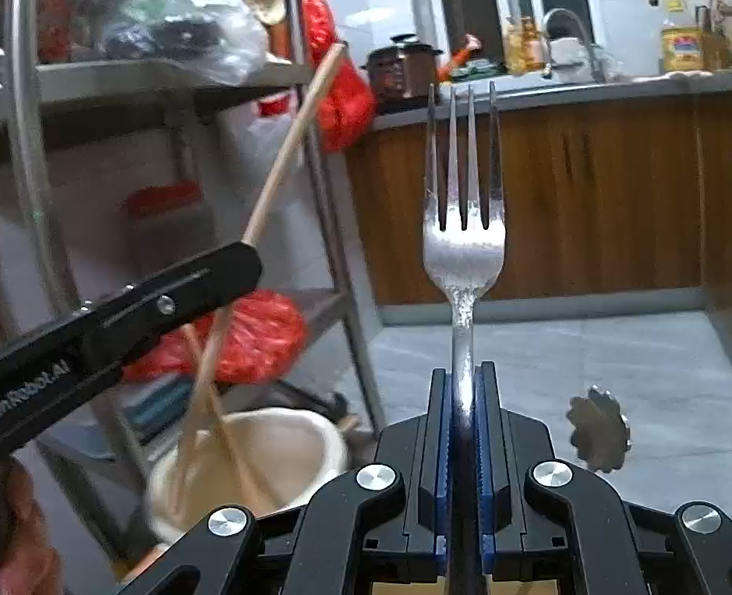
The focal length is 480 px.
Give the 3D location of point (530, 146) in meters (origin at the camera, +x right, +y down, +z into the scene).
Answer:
(0.510, -0.478, 1.400)

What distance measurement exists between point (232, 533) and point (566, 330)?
1603 millimetres

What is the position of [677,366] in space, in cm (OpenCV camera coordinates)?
(85.9, 21.2, 113.4)

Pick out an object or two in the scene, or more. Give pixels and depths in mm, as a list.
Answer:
- metal fork [465, 249]: 162 mm

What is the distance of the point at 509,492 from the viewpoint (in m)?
0.077

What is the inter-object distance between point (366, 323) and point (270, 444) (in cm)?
162.3

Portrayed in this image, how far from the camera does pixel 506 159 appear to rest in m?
1.448

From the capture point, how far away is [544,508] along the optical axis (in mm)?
73

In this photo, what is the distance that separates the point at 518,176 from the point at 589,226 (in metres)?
0.287

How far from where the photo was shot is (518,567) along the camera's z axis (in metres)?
0.067

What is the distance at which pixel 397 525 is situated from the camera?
75 millimetres

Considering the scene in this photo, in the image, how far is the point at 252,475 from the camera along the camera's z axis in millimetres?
200

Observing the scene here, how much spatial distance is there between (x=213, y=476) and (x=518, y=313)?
61.85 inches

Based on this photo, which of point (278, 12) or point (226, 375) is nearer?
point (226, 375)

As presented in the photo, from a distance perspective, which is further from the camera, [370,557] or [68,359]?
[68,359]

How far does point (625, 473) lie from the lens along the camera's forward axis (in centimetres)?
87.4

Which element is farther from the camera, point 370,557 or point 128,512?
point 128,512

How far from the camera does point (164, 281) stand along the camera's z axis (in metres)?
0.141
